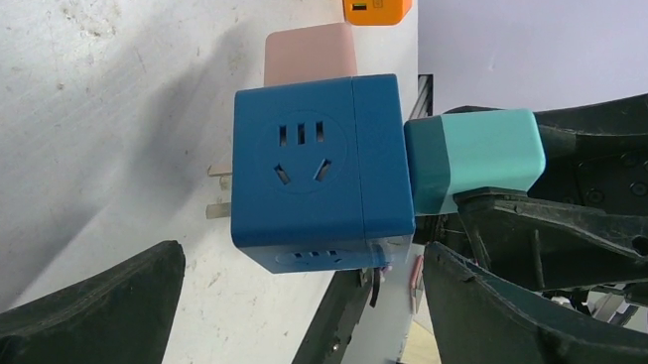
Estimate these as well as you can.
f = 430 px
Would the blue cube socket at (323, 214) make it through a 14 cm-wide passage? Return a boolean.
True

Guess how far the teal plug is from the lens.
14.3 cm.

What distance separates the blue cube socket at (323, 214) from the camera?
13.3 cm.

